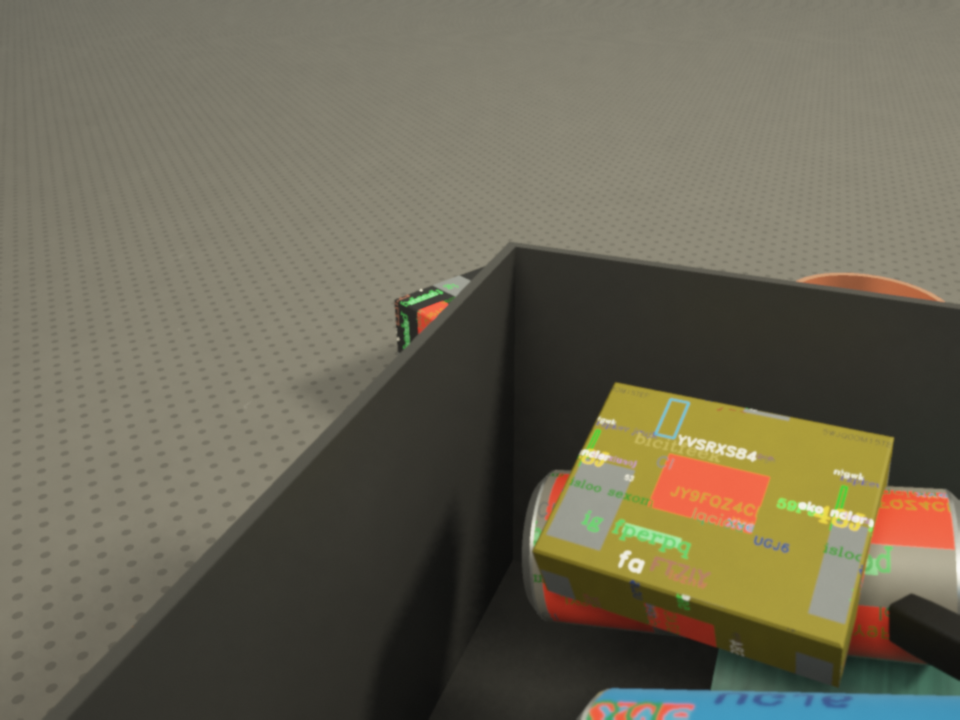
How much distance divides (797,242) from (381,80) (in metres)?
0.85

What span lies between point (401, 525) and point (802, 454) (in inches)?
5.09

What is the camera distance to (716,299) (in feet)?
1.07

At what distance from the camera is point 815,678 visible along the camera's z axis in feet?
0.79

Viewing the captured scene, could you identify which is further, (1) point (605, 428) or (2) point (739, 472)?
(1) point (605, 428)

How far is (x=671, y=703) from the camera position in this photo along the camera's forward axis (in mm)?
164

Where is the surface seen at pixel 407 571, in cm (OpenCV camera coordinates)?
(-2.5, 7.3, 30.0)

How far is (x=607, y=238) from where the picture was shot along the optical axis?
80.6 centimetres

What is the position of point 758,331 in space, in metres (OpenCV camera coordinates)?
(0.105, -0.011, 0.325)

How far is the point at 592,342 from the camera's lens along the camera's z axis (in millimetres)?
355

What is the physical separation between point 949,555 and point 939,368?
8.7 centimetres

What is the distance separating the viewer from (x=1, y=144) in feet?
3.64

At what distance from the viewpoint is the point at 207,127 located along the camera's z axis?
1.17 metres

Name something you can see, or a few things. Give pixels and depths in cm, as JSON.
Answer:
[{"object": "box", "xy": [721, 526], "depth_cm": 25.4}]

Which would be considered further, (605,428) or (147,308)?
(147,308)

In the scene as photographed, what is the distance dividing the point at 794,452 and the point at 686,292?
8.6cm

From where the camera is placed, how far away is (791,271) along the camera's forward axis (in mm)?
736

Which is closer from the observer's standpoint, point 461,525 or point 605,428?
point 605,428
